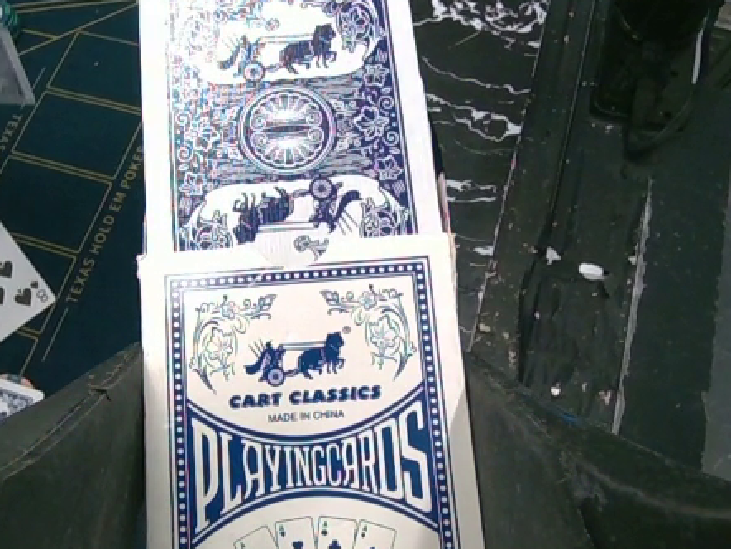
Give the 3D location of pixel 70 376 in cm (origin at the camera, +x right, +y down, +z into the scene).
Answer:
(-19.8, 6.8, 41.9)

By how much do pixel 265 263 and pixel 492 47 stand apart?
1.508 ft

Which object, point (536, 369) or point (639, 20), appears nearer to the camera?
point (536, 369)

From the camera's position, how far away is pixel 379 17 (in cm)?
15.3

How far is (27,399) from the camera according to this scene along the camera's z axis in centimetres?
39.0

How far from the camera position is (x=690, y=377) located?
1.445 ft

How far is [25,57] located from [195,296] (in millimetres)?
491

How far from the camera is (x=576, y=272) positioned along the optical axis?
46.9 cm

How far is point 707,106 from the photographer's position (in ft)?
1.714

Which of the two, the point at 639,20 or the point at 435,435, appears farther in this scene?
the point at 639,20

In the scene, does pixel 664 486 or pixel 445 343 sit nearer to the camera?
pixel 664 486

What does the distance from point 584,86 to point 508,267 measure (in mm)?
170

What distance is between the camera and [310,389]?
0.417 ft

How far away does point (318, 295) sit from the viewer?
5.21 inches

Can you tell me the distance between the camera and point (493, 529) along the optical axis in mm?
121

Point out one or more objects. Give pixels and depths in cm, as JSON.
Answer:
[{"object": "card pack", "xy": [318, 495], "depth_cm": 12.1}]

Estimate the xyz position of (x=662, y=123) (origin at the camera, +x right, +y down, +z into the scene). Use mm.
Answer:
(223, -114, 506)

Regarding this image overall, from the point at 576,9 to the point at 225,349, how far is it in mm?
531
